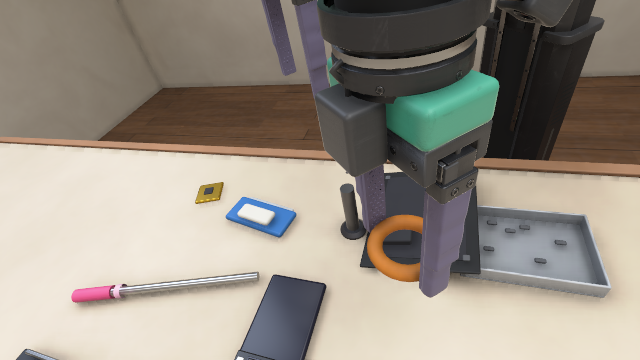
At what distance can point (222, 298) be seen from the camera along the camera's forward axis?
1.395ft

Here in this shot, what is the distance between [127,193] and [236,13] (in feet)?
7.06

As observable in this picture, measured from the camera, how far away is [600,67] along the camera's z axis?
1.96 metres

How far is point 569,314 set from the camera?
340mm

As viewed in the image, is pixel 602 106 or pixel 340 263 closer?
pixel 340 263

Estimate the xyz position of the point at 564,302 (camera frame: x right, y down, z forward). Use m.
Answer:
(0.259, 0.130, 0.349)

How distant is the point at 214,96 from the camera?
274.4 centimetres

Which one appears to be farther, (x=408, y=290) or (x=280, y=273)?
(x=280, y=273)

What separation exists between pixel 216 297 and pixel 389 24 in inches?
16.06

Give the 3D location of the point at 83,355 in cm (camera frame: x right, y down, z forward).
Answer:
(-28.7, 21.3, 40.1)

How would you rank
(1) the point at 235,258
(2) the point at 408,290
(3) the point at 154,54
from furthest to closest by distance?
1. (3) the point at 154,54
2. (1) the point at 235,258
3. (2) the point at 408,290

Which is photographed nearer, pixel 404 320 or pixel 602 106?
pixel 404 320

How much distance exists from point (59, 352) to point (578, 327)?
0.59 metres

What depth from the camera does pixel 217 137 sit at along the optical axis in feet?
7.38

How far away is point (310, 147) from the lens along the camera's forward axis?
1.97 m

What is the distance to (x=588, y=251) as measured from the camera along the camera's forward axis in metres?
0.38

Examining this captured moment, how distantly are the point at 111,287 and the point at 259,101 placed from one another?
222.2 centimetres

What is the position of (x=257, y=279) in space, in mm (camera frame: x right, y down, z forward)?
(-81, 130, 429)

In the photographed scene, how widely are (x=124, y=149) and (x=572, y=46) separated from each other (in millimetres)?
937

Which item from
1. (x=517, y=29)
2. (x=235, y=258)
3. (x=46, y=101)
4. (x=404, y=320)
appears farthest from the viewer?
(x=46, y=101)

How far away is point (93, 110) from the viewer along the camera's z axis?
2480mm

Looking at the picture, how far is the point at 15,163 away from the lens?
2.626 ft

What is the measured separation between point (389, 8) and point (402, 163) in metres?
0.07
